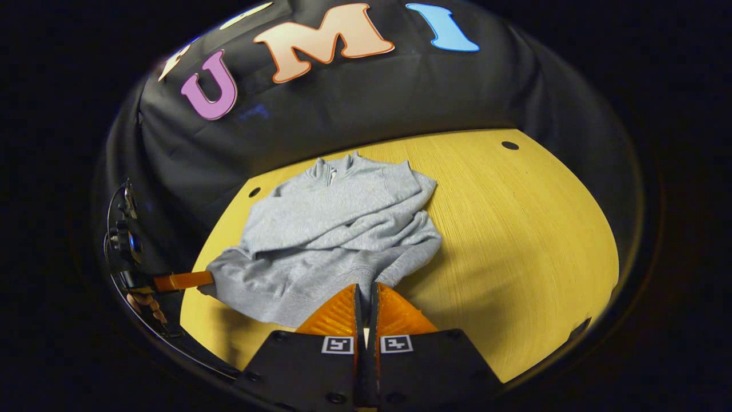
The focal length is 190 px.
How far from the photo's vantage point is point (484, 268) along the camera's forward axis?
21.2 centimetres

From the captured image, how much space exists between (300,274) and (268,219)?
17.2 centimetres

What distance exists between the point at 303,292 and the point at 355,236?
12.6cm

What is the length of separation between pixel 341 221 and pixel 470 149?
0.436m

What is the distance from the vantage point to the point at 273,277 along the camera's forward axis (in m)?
0.263

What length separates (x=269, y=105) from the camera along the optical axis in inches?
16.19

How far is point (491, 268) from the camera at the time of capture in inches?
8.17

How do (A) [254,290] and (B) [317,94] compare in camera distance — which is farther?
(B) [317,94]

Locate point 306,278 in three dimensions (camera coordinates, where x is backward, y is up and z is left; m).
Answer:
(-0.245, -0.114, 0.090)

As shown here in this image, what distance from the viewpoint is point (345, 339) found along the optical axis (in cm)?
6.5

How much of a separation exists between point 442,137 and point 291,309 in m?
0.647

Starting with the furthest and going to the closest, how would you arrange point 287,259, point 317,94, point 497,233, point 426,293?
1. point 317,94
2. point 287,259
3. point 497,233
4. point 426,293

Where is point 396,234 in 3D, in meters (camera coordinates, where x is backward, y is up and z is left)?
(-0.272, -0.041, -0.045)

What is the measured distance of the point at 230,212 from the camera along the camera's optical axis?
533mm

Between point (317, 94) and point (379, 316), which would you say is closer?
point (379, 316)

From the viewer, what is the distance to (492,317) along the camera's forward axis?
15.5 cm

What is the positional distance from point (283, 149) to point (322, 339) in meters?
0.638

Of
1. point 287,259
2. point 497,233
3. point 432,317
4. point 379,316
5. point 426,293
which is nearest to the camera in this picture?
point 379,316

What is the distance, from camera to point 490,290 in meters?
0.184

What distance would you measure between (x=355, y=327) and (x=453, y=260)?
20.4 centimetres

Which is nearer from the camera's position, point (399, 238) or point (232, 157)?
point (399, 238)

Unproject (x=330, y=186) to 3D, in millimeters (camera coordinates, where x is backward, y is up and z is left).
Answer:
(-392, 59, 80)

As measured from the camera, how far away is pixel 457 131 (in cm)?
53.4
